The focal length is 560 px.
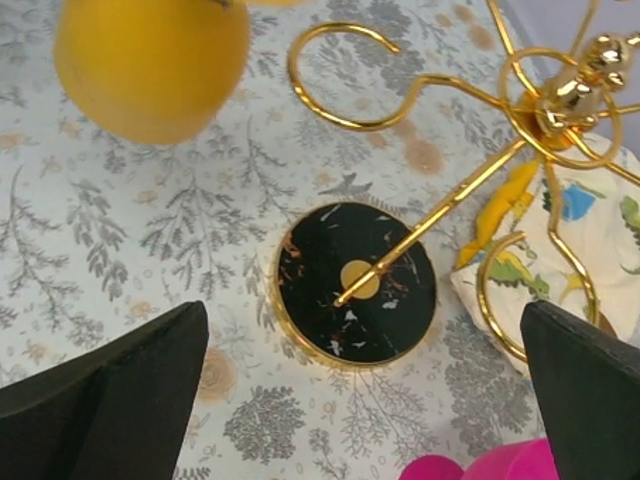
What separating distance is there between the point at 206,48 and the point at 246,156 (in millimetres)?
298

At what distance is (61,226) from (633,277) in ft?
1.771

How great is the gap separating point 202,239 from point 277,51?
0.751ft

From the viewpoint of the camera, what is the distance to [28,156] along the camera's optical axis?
18.42 inches

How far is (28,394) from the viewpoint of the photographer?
0.088 meters

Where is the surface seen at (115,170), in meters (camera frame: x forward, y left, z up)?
(0.484, 0.173, 0.059)

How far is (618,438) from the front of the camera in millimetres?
90

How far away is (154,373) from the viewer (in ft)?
0.380

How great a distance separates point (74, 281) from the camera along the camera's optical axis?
441 mm

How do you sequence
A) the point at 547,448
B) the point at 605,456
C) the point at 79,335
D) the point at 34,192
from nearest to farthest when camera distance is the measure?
the point at 605,456 → the point at 547,448 → the point at 79,335 → the point at 34,192

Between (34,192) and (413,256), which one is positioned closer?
(34,192)

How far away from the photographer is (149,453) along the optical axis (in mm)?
113

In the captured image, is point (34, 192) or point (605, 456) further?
point (34, 192)

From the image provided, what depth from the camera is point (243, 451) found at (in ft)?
1.401

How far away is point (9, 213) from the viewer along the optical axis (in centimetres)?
44.6

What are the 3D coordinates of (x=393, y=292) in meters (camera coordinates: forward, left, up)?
(0.492, -0.066, -0.047)

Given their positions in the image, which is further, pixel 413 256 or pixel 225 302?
pixel 413 256

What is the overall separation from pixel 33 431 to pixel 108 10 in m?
0.184

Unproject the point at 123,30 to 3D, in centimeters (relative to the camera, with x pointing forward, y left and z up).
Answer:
(21.8, 7.5, 8.0)

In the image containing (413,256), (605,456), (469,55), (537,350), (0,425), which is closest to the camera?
(0,425)

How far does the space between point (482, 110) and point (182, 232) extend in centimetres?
37.6

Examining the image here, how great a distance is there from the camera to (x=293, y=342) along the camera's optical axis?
47.0 centimetres

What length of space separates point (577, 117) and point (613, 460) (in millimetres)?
184
